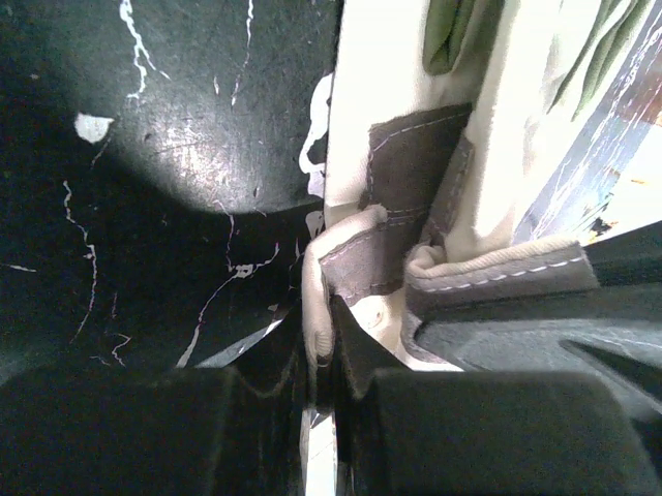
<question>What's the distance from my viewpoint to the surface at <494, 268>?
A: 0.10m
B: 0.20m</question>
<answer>A</answer>
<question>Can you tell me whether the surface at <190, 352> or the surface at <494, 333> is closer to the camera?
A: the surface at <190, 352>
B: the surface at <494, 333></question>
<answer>B</answer>
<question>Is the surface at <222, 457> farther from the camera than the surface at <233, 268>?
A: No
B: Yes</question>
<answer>A</answer>
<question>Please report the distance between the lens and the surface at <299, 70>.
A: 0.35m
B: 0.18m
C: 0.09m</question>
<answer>C</answer>
